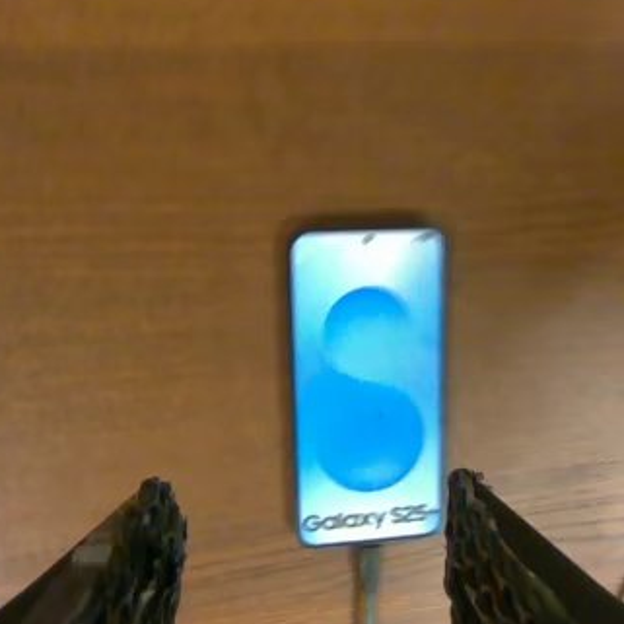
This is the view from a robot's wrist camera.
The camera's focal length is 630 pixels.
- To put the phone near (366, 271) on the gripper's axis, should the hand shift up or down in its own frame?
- Down.
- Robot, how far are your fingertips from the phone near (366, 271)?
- 20.9 centimeters.
